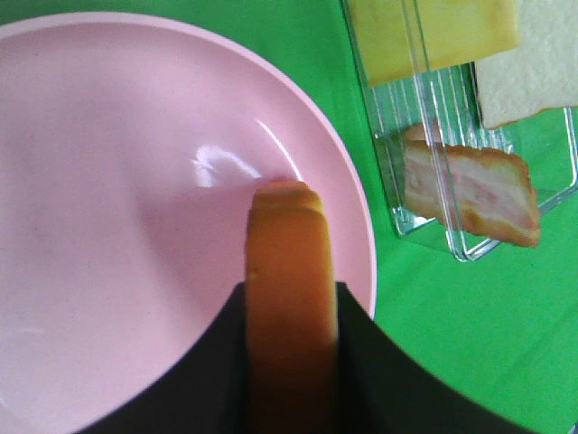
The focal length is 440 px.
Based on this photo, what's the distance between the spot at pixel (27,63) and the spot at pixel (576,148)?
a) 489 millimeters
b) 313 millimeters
b

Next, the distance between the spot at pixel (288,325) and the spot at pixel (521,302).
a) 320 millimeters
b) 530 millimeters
a

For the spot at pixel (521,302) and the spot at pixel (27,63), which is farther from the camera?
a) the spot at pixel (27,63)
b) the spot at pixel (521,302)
b

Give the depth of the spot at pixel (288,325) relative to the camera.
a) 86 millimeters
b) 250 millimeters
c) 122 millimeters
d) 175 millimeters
a

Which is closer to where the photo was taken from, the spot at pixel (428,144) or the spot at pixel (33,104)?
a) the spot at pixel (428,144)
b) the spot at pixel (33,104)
b

